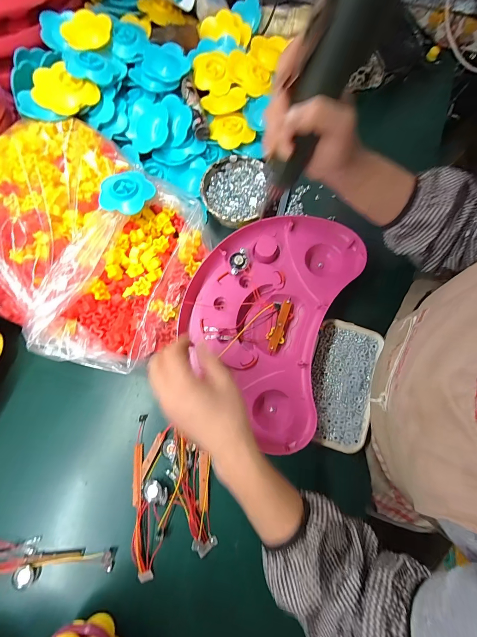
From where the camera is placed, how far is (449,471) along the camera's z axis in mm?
202

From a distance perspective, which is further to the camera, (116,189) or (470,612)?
(116,189)

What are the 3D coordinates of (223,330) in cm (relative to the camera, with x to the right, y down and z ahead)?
(-2.1, 1.9, 41.8)

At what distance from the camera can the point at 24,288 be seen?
1.351ft

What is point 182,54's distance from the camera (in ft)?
1.778

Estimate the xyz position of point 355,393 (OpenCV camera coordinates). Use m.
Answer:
(0.170, 0.110, 0.410)

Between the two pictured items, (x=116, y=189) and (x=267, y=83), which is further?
(x=267, y=83)

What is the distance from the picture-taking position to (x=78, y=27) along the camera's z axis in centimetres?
51.9

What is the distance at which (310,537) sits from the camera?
0.864 feet

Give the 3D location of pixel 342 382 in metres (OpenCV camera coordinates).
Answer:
(0.152, 0.094, 0.413)

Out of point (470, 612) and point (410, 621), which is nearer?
point (470, 612)

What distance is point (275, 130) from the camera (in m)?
0.292

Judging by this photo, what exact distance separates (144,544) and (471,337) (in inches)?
18.22

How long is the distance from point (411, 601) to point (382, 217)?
39.1 cm

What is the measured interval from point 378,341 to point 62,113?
599 millimetres

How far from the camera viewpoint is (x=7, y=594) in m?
0.377

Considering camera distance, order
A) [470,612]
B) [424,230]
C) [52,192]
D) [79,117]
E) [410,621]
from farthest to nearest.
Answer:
[79,117] → [52,192] → [424,230] → [410,621] → [470,612]

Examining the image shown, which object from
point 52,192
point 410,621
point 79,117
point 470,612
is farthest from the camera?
point 79,117

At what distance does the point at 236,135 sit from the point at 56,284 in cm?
37.5

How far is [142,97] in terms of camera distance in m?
0.517

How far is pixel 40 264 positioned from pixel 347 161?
1.357 feet

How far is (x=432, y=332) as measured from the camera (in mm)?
254

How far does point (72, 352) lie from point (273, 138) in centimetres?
35.8
